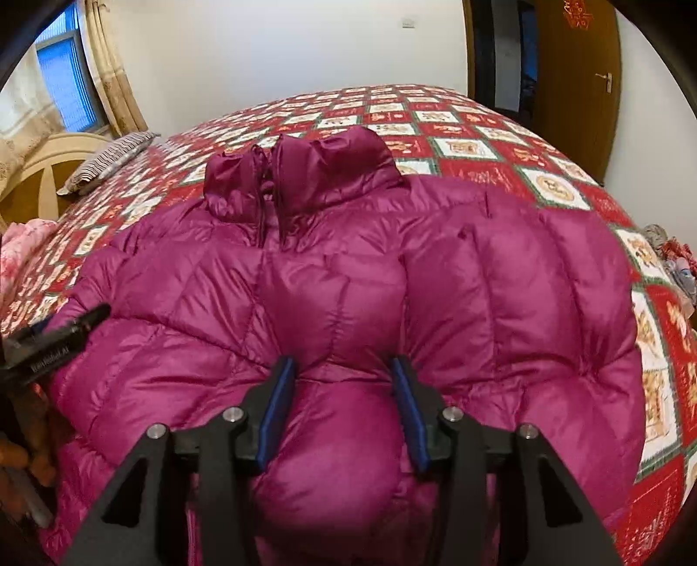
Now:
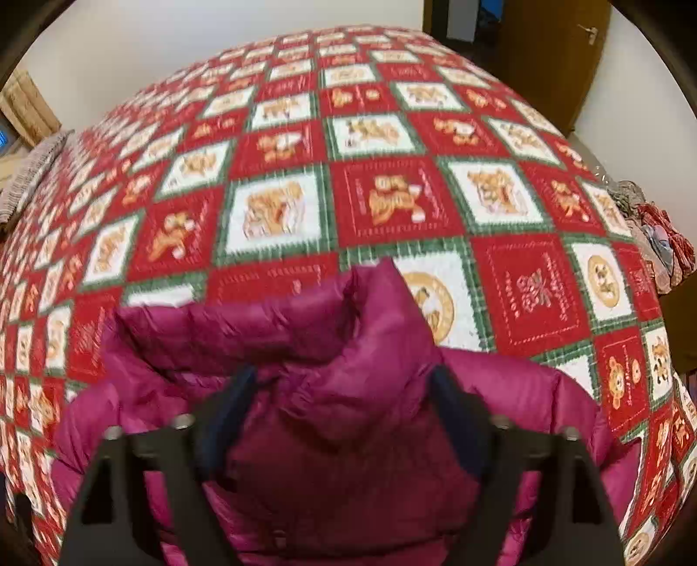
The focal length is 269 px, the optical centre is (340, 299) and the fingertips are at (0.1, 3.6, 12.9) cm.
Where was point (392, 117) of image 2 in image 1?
[407, 124]
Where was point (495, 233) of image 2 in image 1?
[457, 159]
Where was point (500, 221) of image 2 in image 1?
[462, 155]
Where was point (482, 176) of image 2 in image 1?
[455, 143]
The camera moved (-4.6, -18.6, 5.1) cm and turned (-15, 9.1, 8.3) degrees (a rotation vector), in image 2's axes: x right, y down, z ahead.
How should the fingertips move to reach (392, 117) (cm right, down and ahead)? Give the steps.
Same point in image 1: (407, 124)
Lens distortion: too large to triangulate
Estimated depth: about 22.7 cm
Right of the camera: about 5.4 cm
Down from the camera: about -18.8 cm
From the fingertips = (right, down, depth) - fingertips = (5.4, -18.8, 22.7) - (0.1, 3.6, 12.9) = (5.3, -22.4, 9.8) cm
Would the fingertips close on that exact spot? no
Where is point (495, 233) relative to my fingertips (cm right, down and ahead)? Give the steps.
Same point in image 1: (457, 159)
Lens distortion: too large to triangulate
Estimated depth: about 16.3 cm
Right of the camera: about 11.0 cm
Down from the camera: about -4.7 cm
From the fingertips = (right, down, depth) - fingertips = (11.0, -4.7, 16.3) - (0.1, 3.6, 12.9) = (10.9, -8.3, 3.4) cm
Would the fingertips close on that exact spot? no
